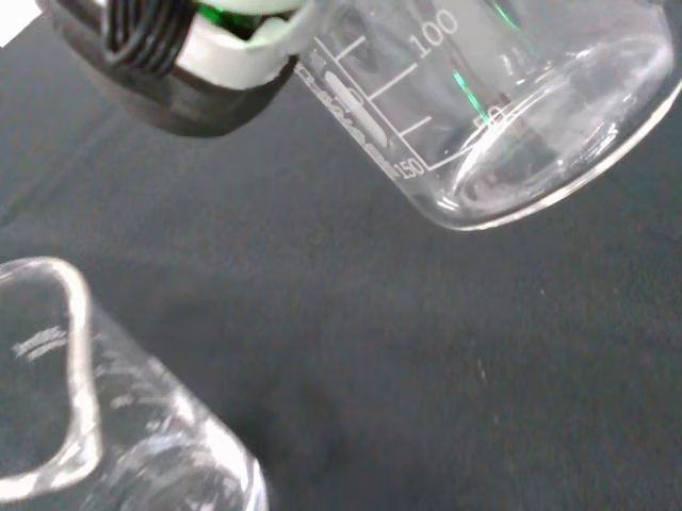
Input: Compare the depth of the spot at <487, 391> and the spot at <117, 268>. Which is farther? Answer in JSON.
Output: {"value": "spot at <117, 268>"}
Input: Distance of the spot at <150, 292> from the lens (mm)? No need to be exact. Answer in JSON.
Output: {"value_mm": 300}
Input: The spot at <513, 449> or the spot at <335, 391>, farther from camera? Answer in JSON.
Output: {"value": "spot at <335, 391>"}
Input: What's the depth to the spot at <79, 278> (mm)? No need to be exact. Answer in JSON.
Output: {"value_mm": 327}
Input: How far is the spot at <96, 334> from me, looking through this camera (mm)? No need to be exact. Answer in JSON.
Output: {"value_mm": 293}
